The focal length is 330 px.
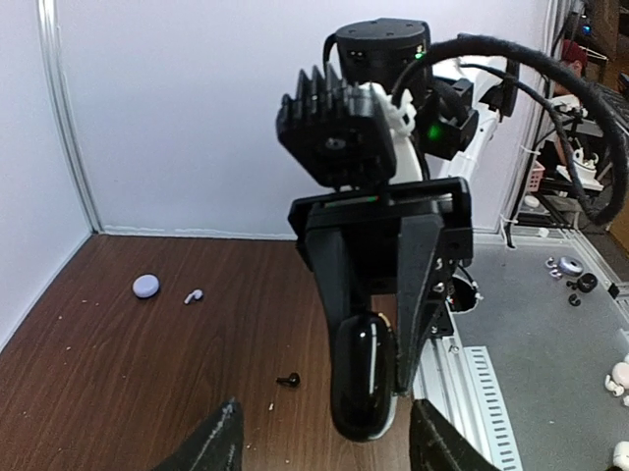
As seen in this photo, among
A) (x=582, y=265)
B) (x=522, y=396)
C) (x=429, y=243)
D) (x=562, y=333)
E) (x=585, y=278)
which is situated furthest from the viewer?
(x=582, y=265)

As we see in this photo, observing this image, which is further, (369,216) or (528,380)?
(528,380)

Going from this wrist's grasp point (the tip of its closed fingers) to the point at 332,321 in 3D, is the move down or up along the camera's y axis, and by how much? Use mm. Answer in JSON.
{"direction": "up", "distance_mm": 19}

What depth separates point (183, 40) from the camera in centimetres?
49.8

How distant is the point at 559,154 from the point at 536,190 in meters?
0.270

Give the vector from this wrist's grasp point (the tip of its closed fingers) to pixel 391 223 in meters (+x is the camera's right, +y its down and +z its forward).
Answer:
(0.032, -0.064, 0.065)

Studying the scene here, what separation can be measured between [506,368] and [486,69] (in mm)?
407

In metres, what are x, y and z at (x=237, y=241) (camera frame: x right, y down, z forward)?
(-0.176, -0.008, 0.667)

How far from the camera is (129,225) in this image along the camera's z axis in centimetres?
73.8

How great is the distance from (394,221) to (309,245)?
44 millimetres

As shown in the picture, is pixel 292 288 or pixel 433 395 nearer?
pixel 433 395

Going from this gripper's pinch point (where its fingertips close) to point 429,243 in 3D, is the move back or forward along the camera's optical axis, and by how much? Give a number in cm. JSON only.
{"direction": "forward", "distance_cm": 5.0}

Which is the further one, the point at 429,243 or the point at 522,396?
the point at 522,396

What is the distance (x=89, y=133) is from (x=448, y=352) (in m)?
0.846

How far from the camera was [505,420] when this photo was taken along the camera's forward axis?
35.0cm

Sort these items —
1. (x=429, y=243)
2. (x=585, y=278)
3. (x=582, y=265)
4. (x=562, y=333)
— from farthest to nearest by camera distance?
(x=582, y=265), (x=585, y=278), (x=562, y=333), (x=429, y=243)

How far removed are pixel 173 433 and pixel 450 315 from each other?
44.7 centimetres

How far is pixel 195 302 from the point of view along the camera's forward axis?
20.61 inches

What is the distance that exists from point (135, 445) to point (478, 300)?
573 millimetres

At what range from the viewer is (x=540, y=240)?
68.9 centimetres

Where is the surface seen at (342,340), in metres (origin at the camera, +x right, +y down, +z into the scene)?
(0.008, 0.037, 0.125)

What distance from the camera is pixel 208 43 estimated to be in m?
0.504

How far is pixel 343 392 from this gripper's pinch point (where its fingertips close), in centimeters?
2.1

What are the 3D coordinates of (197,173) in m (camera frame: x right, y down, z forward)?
(-0.267, -0.154, 0.656)

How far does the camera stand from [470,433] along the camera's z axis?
34.3 cm

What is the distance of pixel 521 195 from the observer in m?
0.636

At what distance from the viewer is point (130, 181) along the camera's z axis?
670 millimetres
